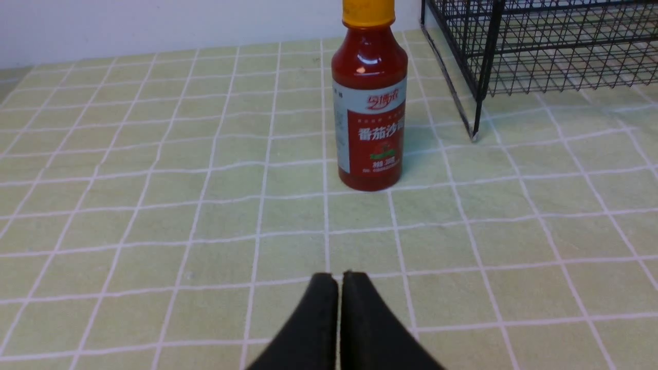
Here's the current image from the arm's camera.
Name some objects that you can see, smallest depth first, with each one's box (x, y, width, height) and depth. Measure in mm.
- red ketchup bottle: [332, 0, 76, 191]; 294 mm
- black wire rack: [421, 0, 237, 141]; 502 mm

